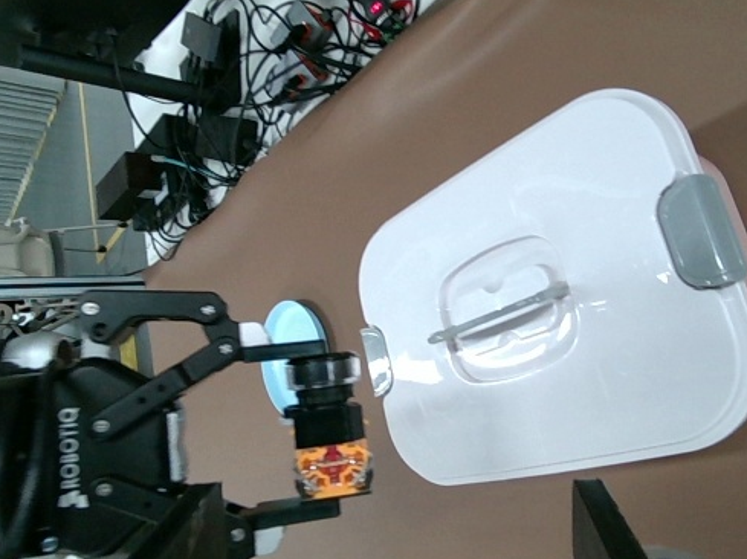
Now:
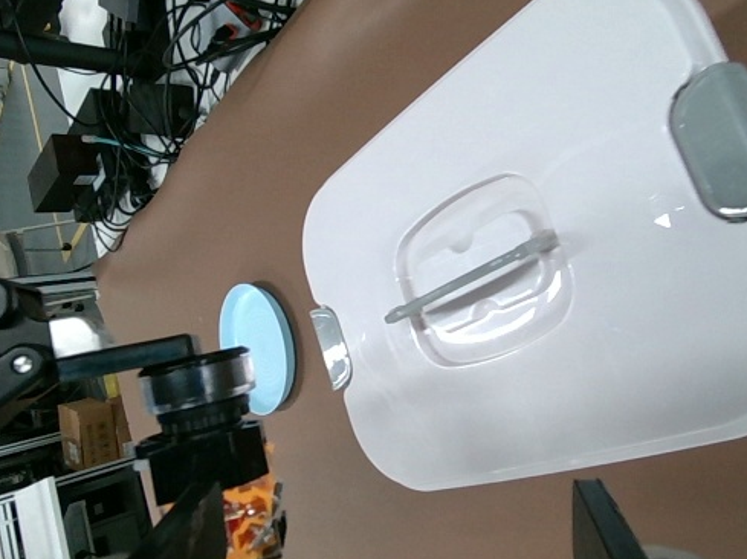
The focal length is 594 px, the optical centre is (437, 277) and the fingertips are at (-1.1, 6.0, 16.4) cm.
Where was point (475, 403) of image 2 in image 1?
[494, 414]
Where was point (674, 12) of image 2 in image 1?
[664, 132]
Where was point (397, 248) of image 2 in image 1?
[440, 284]
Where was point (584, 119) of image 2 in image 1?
[595, 202]
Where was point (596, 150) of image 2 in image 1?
[602, 226]
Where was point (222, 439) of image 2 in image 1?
[338, 411]
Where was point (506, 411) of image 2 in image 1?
[518, 421]
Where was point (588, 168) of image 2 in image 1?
[596, 238]
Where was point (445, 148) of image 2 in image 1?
[486, 211]
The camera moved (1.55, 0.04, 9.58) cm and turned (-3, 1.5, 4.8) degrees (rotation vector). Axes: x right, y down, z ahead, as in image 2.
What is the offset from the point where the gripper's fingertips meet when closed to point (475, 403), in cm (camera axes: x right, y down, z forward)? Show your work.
In image 1: (494, 414)
Lens distortion: small
With the camera's turn undone = (494, 414) rotated by (3, -1.5, -4.8) degrees = (488, 377)
Shift in y = 377 - 403 = -26 px
Pixels from centre = 377 - 277 = 100 px
Depth = (focal length * move down - pixels from centre * move ahead) / shift = (594 * 0.04 - 100 * 9.58) / (-26) = (23.76 - 958) / (-26) = -934.24 / (-26) = 35.9 cm
Right of the camera = (x - centre x) * depth / focal length = (475 - 437) * 35.9 / 594 = 2.3 cm
Down from the camera = (y - centre y) * depth / focal length = (403 - 277) * 35.9 / 594 = 7.6 cm
From the fingertips = (right, down, depth) - fingertips = (2.3, 7.6, 35.9) - (-1.1, 6.0, 16.4) = (3.4, 1.6, 19.5) cm
Between the fingers? no
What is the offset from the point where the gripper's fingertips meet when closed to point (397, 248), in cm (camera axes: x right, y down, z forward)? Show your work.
In image 1: (440, 284)
Lens distortion: small
With the camera's turn undone = (440, 284) rotated by (3, -1.5, -4.8) degrees = (424, 253)
Shift in x = 424 - 397 = 27 px
Pixels from centre = 424 - 437 = -13 px
Depth = (focal length * move right - pixels from centre * move ahead) / shift = (594 * 1.55 - (-13) * 9.58) / 27 = (920.7 - (-124.54)) / 27 = 1045.24 / 27 = 38.7 cm
Right of the camera = (x - centre x) * depth / focal length = (397 - 437) * 38.7 / 594 = -2.6 cm
Down from the camera = (y - centre y) * depth / focal length = (248 - 277) * 38.7 / 594 = -1.9 cm
From the fingertips = (right, down, depth) - fingertips = (-2.6, -1.9, 38.7) - (-1.1, 6.0, 16.4) = (-1.5, -7.9, 22.3) cm
Between the fingers? no
